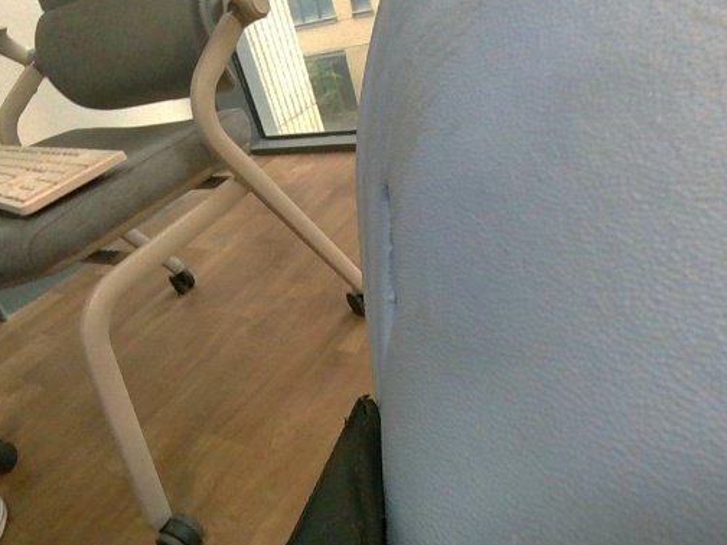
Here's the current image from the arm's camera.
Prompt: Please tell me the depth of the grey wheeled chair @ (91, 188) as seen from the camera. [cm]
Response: ~66.2 centimetres

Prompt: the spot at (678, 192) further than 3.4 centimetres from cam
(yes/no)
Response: Yes

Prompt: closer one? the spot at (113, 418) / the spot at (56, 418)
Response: The spot at (113, 418)

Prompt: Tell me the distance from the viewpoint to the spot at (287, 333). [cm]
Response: ~106.6 centimetres

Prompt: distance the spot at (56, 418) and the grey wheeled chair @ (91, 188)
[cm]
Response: ~55.8 centimetres

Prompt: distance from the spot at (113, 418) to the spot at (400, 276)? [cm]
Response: ~67.3 centimetres

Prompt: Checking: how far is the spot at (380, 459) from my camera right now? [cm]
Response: ~7.2 centimetres

